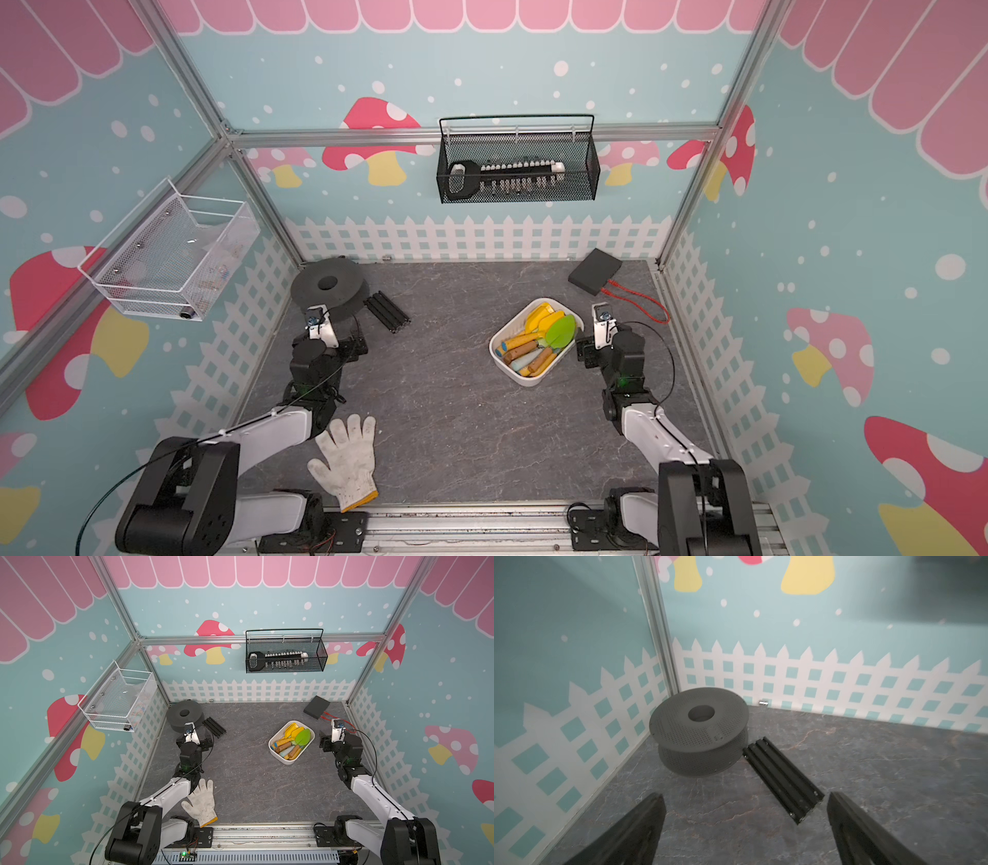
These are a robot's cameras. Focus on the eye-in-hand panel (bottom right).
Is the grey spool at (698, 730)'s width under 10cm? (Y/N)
N
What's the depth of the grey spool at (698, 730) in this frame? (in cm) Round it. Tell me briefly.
It's about 32cm away.
